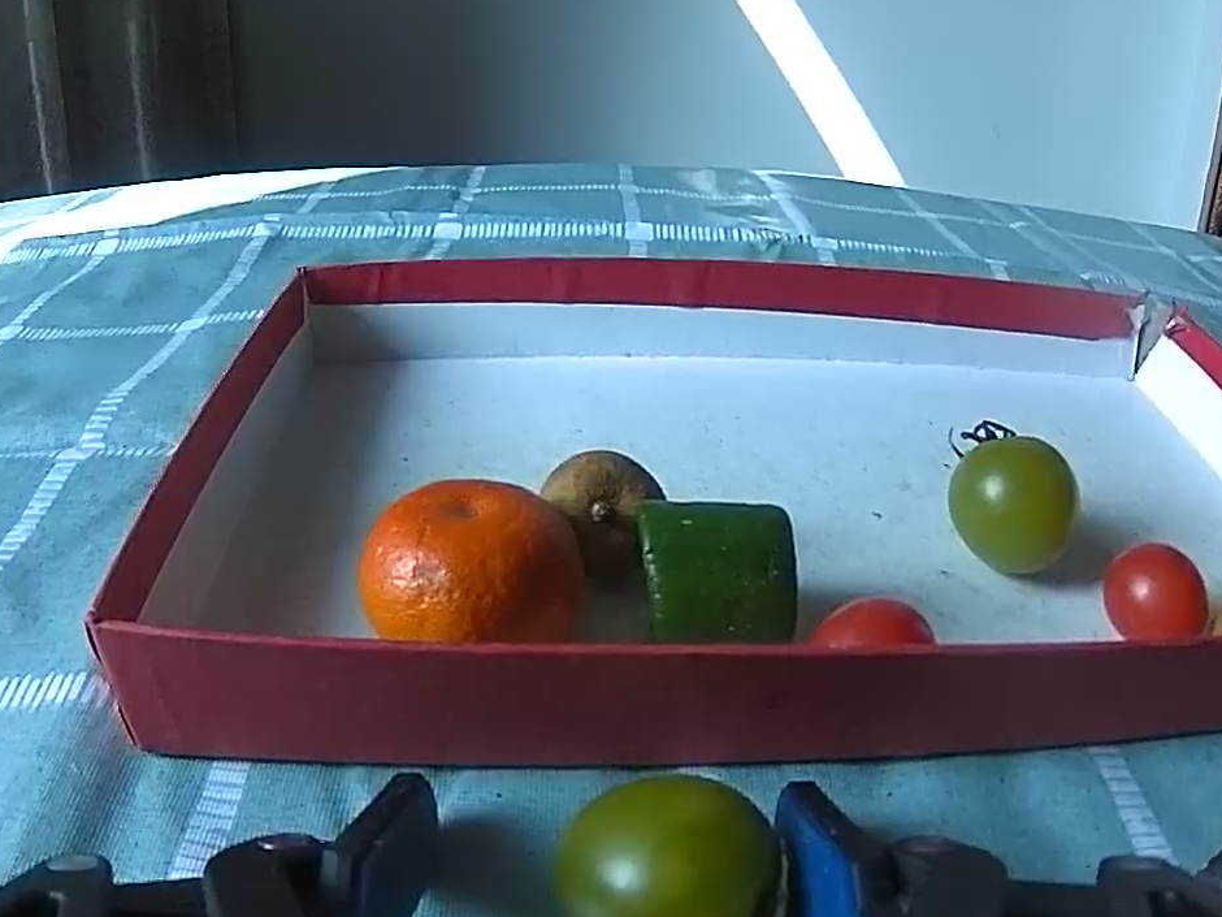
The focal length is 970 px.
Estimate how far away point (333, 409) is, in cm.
28.8
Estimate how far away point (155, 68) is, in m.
1.003
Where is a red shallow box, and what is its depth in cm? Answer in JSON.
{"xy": [326, 688], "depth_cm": 16.1}
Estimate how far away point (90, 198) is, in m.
0.541
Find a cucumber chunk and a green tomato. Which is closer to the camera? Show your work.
Cucumber chunk: pixel (719, 571), depth ≈ 18.5 cm
Green tomato: pixel (667, 883), depth ≈ 13.0 cm
Comparison: 13.0 < 18.5
Closer: green tomato
